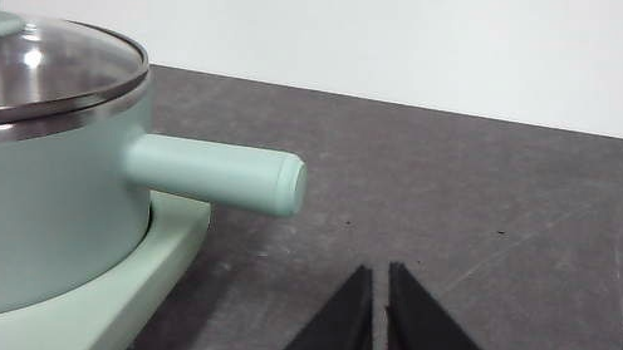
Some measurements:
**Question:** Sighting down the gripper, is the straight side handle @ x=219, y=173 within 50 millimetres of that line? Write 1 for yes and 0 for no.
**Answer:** 0

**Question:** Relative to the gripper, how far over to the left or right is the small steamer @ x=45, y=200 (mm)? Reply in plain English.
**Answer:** The lateral shift required before the jaws line up with the small steamer @ x=45, y=200 is 139 millimetres left.

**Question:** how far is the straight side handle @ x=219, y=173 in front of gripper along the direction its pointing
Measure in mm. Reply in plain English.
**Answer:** Ignoring sideways offset, the straight side handle @ x=219, y=173 is ahead of the fingertips along the tool axis by 136 millimetres.

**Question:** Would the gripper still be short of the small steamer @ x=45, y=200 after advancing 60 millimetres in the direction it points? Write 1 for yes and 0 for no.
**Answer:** 1

